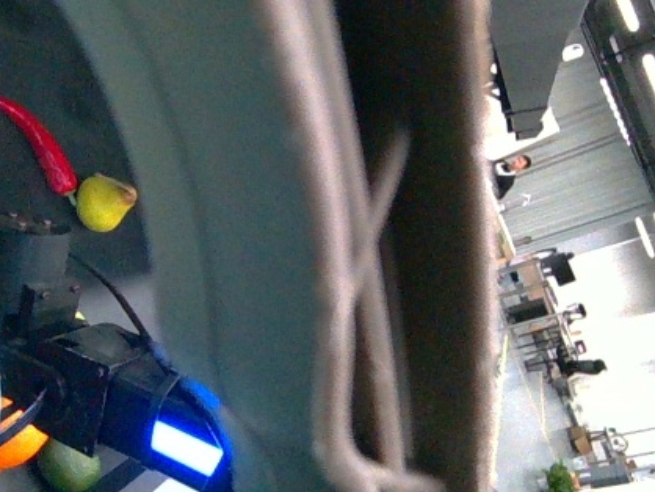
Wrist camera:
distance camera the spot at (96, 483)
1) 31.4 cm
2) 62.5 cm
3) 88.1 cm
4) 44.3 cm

2

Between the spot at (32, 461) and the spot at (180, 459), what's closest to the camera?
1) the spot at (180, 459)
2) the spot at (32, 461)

1

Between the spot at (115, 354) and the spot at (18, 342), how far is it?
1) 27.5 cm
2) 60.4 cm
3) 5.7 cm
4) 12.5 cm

3

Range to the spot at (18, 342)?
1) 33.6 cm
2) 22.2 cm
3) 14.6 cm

1

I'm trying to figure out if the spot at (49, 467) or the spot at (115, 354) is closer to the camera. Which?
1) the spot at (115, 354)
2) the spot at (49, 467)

1

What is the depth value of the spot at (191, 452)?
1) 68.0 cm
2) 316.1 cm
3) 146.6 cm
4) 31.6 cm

4

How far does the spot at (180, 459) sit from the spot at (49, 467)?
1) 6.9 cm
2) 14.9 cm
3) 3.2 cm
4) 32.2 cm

4

